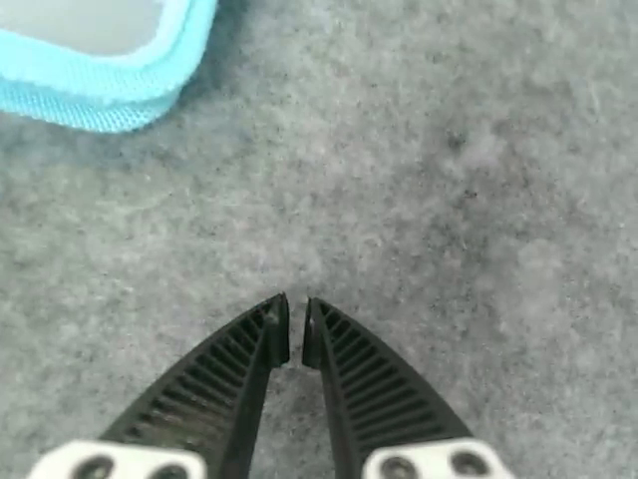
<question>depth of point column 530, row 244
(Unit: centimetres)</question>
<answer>15.2 centimetres</answer>
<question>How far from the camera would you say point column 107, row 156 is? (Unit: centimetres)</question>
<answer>12.8 centimetres</answer>
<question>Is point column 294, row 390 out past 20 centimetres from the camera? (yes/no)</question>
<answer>no</answer>
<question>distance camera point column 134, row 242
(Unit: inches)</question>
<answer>5.0 inches</answer>
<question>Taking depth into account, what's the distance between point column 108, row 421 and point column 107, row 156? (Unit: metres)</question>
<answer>0.074 metres</answer>
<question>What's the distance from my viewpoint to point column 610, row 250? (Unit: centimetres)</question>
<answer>15.9 centimetres</answer>
